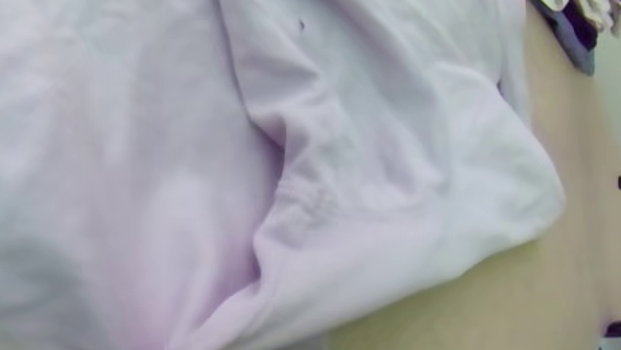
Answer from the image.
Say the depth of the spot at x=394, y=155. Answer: 0.258 m
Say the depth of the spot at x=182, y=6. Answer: 0.196 m
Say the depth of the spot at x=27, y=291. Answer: 0.114 m
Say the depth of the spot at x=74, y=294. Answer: 0.121 m
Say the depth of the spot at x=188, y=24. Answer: 0.198 m
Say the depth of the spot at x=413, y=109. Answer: 0.271 m
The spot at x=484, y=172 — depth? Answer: 0.299 m
